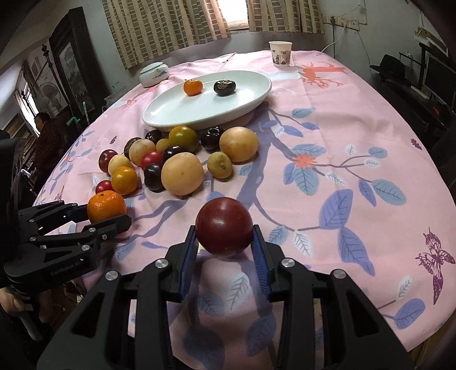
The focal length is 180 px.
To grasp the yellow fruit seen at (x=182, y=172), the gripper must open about 0.045 metres.
